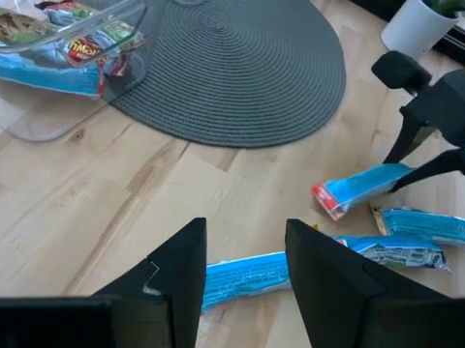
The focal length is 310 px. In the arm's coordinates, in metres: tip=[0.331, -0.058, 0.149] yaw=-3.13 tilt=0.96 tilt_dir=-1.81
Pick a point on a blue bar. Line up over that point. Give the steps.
Blue bar: at (243, 275)
Where the gripper would land: (165, 306)
Offset right in the picture ~ 0.049 m
Offset up in the picture ~ 0.017 m
Picture right, in the arm's axes = (cos(yaw), sin(yaw)) = (cos(-3.13), sin(-3.13)) = (-1.000, -0.012)
Picture up, in the arm's axes = (-sin(yaw), cos(yaw)) = (0.012, -1.000)
Move = offset right * picture right + offset up * picture up = 0.049 * (-1.000, -0.012) + 0.017 * (0.012, -1.000) = (-0.049, -0.018) m
Target = tip + move = (0.331, -0.058) + (-0.049, -0.018) = (0.282, -0.076) m
Distance to move = sqrt((-0.049)**2 + (-0.018)**2) = 0.052 m
Already lined up (within 0.02 m)? 0.052 >= 0.02, so no
